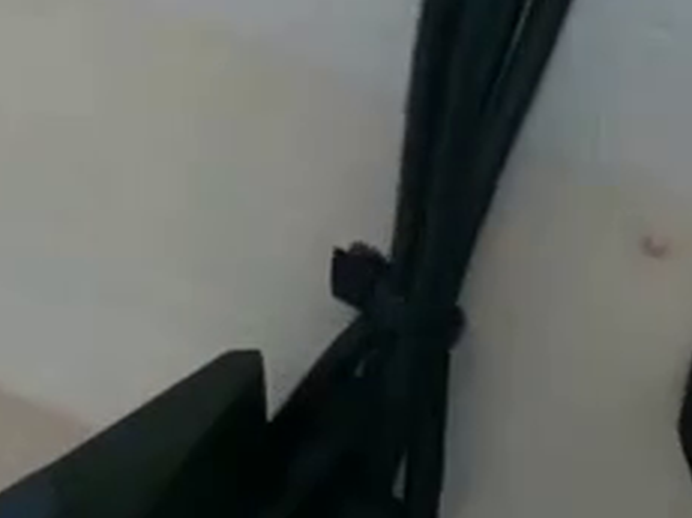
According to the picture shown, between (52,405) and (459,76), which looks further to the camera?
(52,405)

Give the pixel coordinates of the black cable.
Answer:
(426, 253)

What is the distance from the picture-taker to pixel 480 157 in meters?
0.11

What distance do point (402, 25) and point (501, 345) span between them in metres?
0.04

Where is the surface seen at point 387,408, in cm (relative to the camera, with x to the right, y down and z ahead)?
(0.5, 1.7, 11.0)

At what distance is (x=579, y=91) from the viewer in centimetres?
10.9

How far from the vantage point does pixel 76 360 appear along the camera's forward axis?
125 mm

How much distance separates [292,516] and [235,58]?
5.5 centimetres

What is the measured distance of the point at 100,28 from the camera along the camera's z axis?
120mm

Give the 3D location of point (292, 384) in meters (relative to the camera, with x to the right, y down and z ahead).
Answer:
(-0.006, 0.015, 0.119)

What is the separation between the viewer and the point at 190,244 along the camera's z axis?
12.0cm

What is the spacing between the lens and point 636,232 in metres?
0.11

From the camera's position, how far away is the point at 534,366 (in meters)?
0.11

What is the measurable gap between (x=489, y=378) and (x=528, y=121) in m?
0.03

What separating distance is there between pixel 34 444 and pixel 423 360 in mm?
54

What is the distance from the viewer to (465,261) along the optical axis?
0.363ft
